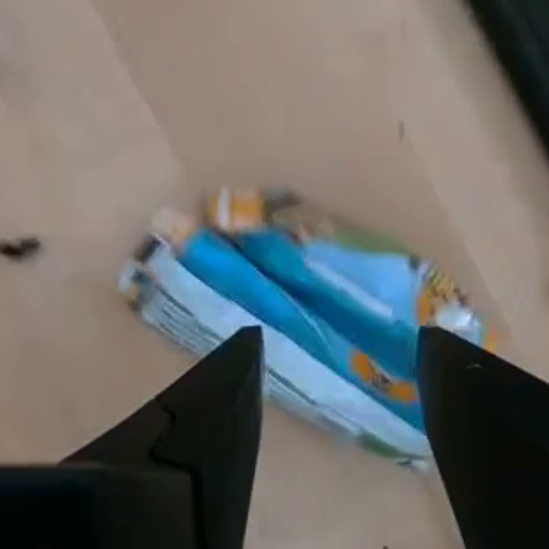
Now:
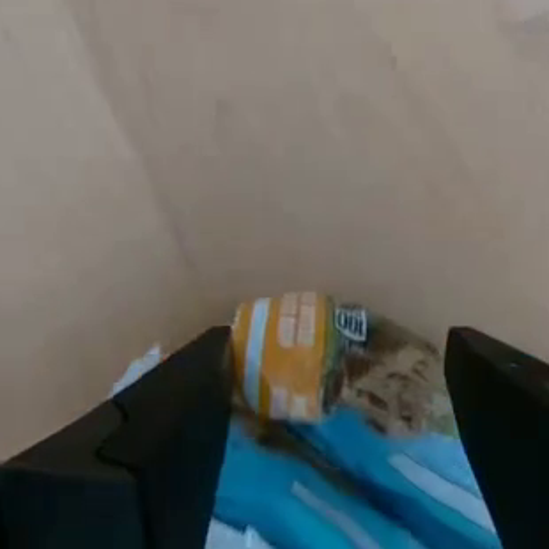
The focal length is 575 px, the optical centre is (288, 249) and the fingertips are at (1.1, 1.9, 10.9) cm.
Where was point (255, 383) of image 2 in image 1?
[225, 217]
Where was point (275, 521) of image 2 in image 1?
[238, 278]
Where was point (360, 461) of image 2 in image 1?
[285, 262]
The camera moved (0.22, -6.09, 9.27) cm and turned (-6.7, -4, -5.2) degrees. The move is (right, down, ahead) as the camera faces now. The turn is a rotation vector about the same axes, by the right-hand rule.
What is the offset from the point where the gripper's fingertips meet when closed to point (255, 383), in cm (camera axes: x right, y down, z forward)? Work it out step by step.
Same point in image 1: (225, 217)
Lens distortion: small
With the camera's turn undone = (225, 217) rotated by (6.7, 4, 5.2) degrees = (271, 145)
Disparity in y = 145 - 383 = -238 px
Pixels from centre = 145 - 249 = -104 px
Depth = (focal length · move down - pixels from centre · move ahead) / disparity = (575 · (-6.09) - (-104) · 9.27) / (-238) = (-3501.75 - (-964.08)) / (-238) = -2537.67 / (-238) = 10.7 cm
Right of the camera = (x - centre x) · depth / focal length = (255 - 288) · 10.7 / 575 = -0.6 cm
Down from the camera = (y - centre y) · depth / focal length = (383 - 249) · 10.7 / 575 = 2.5 cm
Offset = (right, down, depth) - fingertips = (-0.6, 2.5, 10.7) - (1.1, 1.9, 10.9) = (-1.7, 0.6, -0.2) cm
Would the fingertips close on that exact spot? yes
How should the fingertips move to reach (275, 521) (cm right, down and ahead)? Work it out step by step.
Same point in image 1: (238, 278)
Lens distortion: small
With the camera's turn undone = (238, 278) rotated by (6.7, 4, 5.2) degrees = (279, 208)
Disparity in y = 208 - 521 = -313 px
Pixels from centre = 208 - 249 = -41 px
Depth = (focal length · move down - pixels from centre · move ahead) / disparity = (575 · (-6.09) - (-41) · 9.27) / (-313) = (-3501.75 - (-380.07)) / (-313) = -3121.68 / (-313) = 10.0 cm
Right of the camera = (x - centre x) · depth / focal length = (275 - 288) · 10.0 / 575 = -0.2 cm
Down from the camera = (y - centre y) · depth / focal length = (521 - 249) · 10.0 / 575 = 4.7 cm
Offset = (right, down, depth) - fingertips = (-0.2, 4.7, 10.0) - (1.1, 1.9, 10.9) = (-1.3, 2.8, -0.9) cm
Would the fingertips close on that exact spot? no
